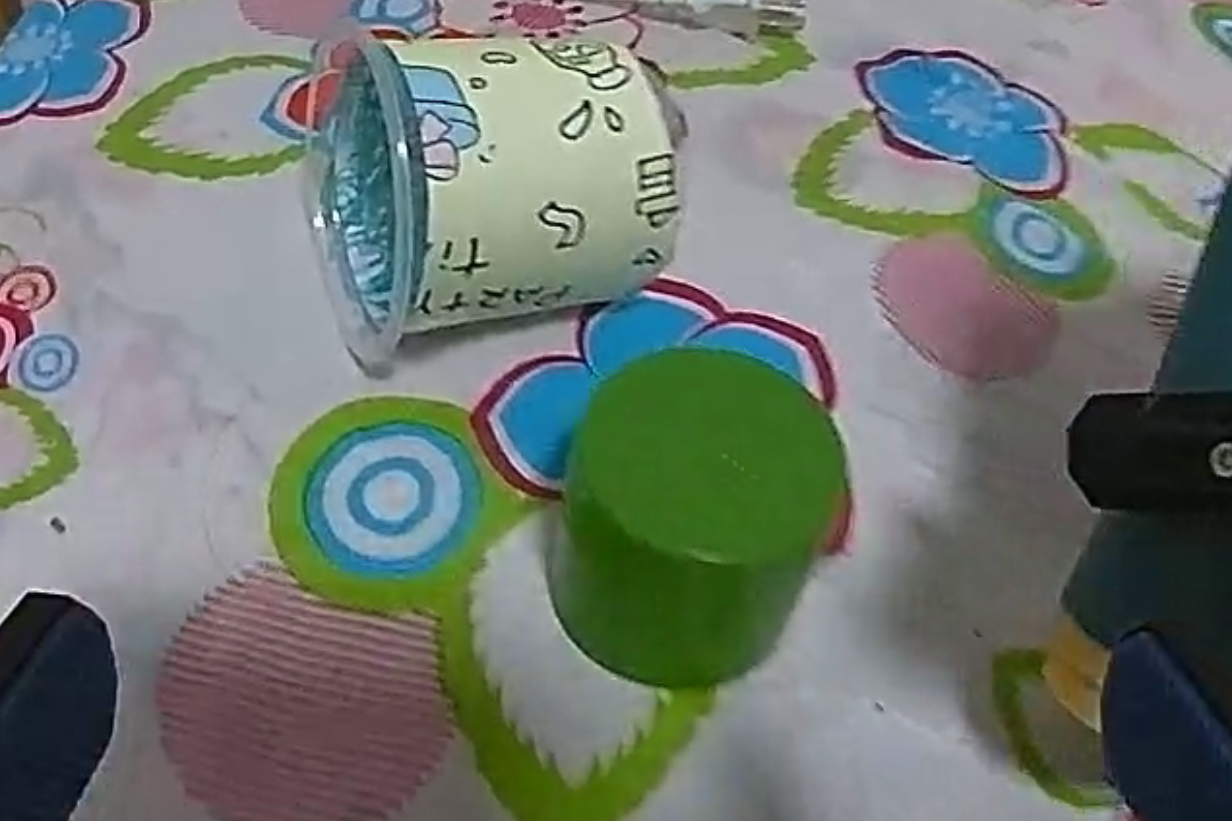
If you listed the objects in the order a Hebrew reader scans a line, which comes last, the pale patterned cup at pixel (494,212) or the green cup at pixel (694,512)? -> The pale patterned cup.
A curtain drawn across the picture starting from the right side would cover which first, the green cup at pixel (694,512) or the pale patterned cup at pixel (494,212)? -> The green cup.
